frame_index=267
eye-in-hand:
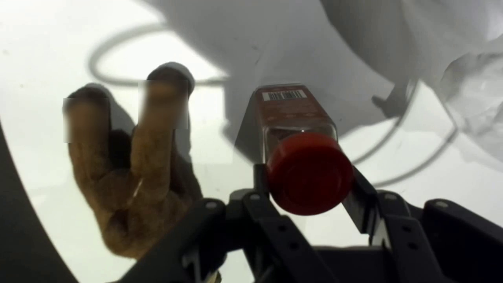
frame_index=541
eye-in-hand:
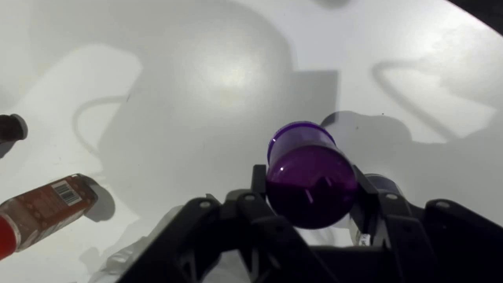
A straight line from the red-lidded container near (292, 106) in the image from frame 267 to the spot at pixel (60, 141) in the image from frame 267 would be 19.7 cm long.
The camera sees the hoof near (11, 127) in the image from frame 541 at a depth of 34.3 cm.
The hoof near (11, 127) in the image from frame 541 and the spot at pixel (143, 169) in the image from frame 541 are 17.3 cm apart.
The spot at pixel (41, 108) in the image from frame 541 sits 33.8 cm from the camera.
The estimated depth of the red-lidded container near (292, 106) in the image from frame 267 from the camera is 18.3 cm.
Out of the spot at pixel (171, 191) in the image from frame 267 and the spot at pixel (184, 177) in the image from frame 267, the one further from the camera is the spot at pixel (184, 177) in the image from frame 267.
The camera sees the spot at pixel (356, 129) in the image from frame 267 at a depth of 25.4 cm.
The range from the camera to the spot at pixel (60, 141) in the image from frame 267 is 24.3 cm.
